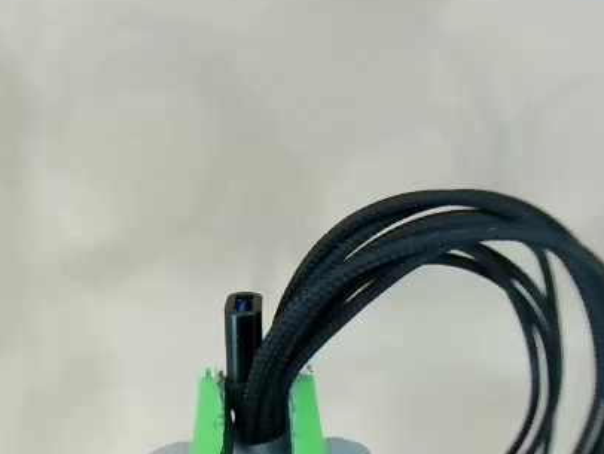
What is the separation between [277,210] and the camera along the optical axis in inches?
10.77

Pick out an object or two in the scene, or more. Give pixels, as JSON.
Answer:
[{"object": "coiled black cable", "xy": [484, 355]}]

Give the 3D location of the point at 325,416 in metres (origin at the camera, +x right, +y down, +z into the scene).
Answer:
(0.015, 0.110, 0.302)

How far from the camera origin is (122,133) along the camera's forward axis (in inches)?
9.97

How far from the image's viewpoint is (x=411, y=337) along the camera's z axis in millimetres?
300

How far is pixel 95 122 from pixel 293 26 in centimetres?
10.8

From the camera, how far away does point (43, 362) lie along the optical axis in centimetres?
26.9

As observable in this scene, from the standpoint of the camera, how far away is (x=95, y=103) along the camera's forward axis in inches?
9.77

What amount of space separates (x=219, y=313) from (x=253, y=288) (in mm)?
23

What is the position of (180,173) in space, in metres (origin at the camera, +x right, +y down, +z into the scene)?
(-0.060, -0.027, 0.262)

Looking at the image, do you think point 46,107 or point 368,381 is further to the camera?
point 368,381

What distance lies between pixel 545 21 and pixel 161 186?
0.763 ft

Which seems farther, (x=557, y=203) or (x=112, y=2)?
(x=557, y=203)

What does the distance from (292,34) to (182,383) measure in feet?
0.634

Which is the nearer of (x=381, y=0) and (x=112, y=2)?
(x=112, y=2)

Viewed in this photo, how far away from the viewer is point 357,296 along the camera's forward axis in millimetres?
143

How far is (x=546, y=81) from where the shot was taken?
0.927 feet

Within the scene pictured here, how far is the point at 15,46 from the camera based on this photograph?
0.235 metres
